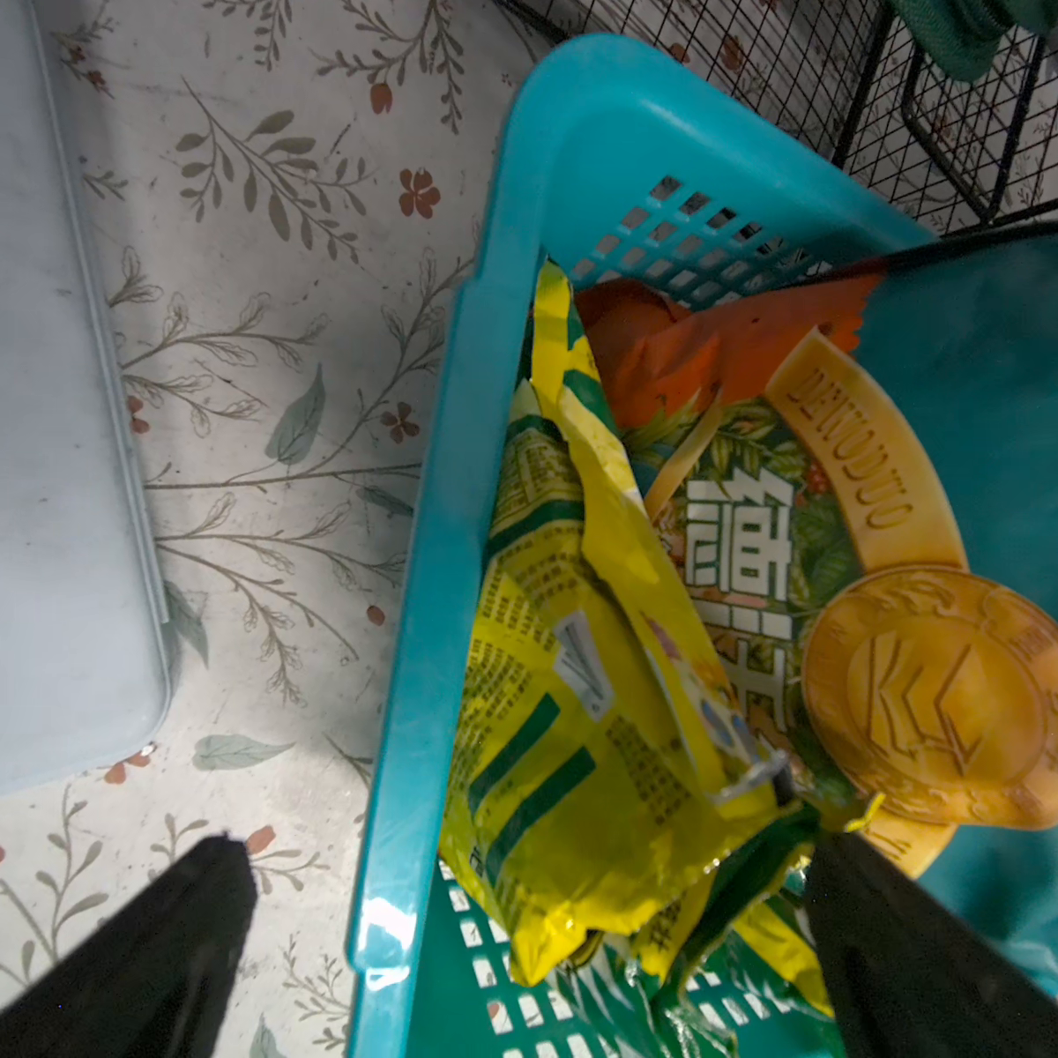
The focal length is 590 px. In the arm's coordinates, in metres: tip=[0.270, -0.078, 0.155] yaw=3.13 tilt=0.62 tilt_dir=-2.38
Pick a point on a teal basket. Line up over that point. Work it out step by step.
Teal basket: pixel (648, 182)
Where the gripper would land: (443, 766)
Error right in the image ≈ 0.064 m
Error up in the image ≈ 0.135 m
Image right, in the arm's axes = (cos(yaw), sin(yaw)) = (cos(3.13), sin(3.13)) = (-1.000, 0.012)
Image up, in the arm's axes = (-sin(yaw), cos(yaw)) = (-0.012, -1.000)
Move = error right × image right + error up × image up = 0.064 × (-1.000, 0.012) + 0.135 × (-0.012, -1.000) = (-0.066, -0.134) m
Goal = tip + move = (0.270, -0.078) + (-0.066, -0.134) = (0.204, -0.212) m
Distance to move = √((-0.066)² + (-0.134)²) = 0.149 m
Lined up to begin with (within 0.02 m)? 0.149 ≥ 0.02, so no
